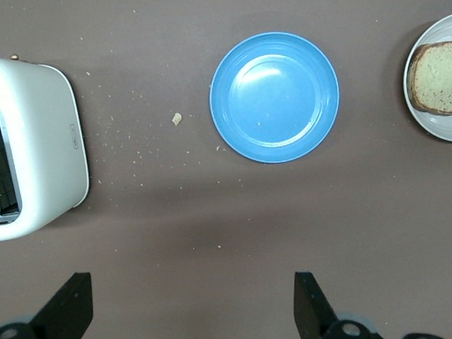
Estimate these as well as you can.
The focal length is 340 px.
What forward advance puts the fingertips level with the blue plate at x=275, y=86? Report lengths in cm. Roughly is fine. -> 39 cm.
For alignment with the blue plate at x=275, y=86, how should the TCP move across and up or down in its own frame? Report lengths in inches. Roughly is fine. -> Right: 4 in, then up: 5 in.
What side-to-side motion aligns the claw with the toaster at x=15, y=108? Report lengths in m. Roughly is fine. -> Left: 0.22 m.
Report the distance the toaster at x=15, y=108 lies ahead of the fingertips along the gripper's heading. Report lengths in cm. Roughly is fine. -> 24 cm.
